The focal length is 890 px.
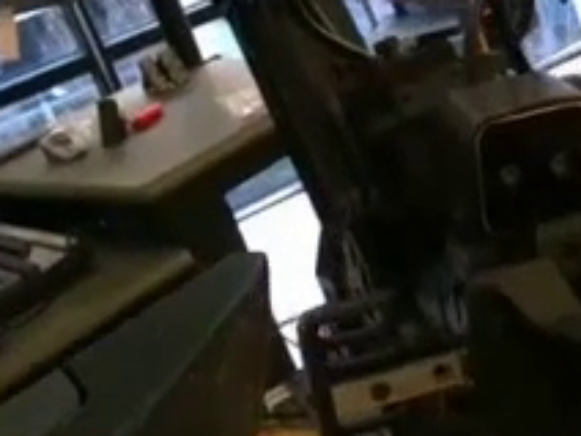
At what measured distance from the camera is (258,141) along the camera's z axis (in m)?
1.008

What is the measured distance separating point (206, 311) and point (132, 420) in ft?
0.072

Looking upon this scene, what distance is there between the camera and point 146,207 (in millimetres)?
988

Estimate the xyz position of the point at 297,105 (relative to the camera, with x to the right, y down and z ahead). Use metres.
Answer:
(0.004, -0.057, 0.443)

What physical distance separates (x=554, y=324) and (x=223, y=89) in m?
1.027

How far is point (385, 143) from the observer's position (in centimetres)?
36.4

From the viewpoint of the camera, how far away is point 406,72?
1.228ft

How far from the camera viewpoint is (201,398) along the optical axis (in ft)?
0.266

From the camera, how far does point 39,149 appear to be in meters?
1.311

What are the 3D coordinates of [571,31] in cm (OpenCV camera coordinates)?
(120.9, -80.0, 365.5)

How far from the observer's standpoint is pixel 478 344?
0.268 meters

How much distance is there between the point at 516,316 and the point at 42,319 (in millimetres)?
758

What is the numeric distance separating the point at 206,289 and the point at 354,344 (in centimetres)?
20.1

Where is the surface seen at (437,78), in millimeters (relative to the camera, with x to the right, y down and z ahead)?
(62, -59, 365)

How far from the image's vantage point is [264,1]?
43.7 centimetres

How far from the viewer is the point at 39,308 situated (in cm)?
97.0

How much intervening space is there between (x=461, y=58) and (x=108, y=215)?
0.755 metres
